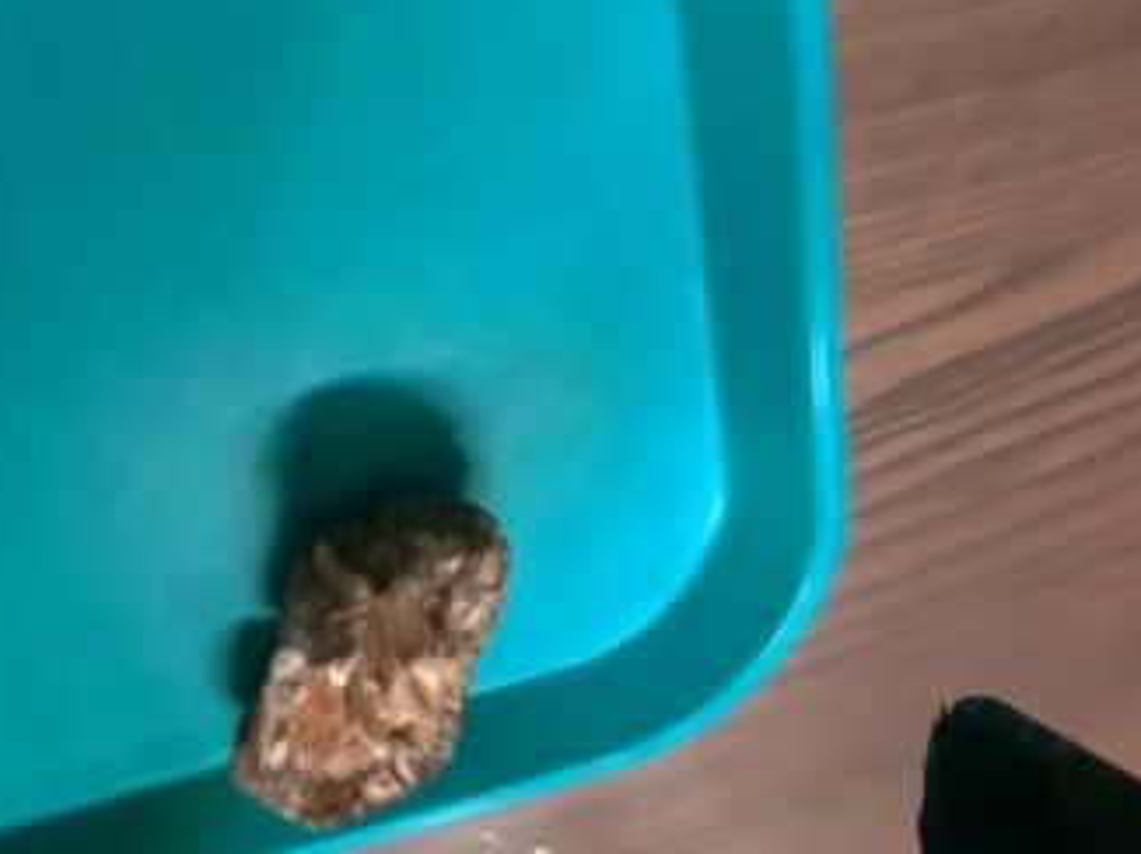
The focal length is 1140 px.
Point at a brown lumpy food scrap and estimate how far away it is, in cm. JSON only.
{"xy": [397, 596], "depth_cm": 16.4}
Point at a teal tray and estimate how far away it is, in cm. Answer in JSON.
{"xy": [288, 8], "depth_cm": 15.0}
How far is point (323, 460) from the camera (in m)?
0.183
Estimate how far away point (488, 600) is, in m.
0.175
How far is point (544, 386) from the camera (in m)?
0.184
